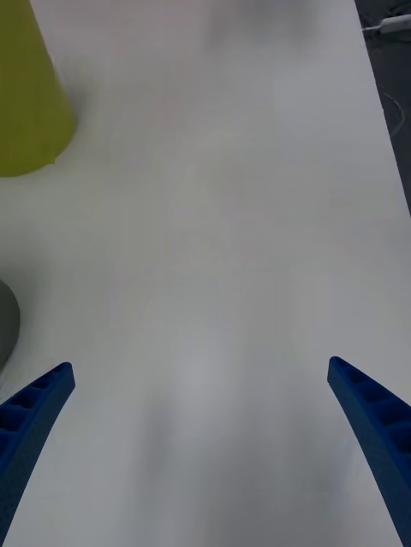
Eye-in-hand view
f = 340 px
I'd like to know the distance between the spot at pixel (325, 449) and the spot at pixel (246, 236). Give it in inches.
My estimate is 8.8 inches.
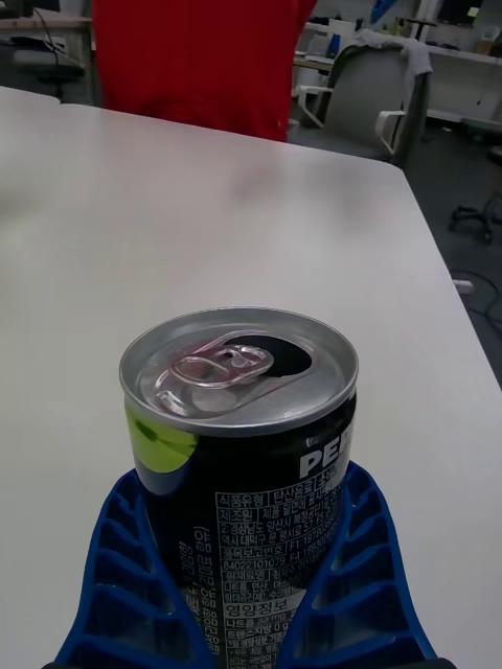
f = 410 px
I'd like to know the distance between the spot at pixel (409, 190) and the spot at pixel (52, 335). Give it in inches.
My estimate is 21.0 inches.
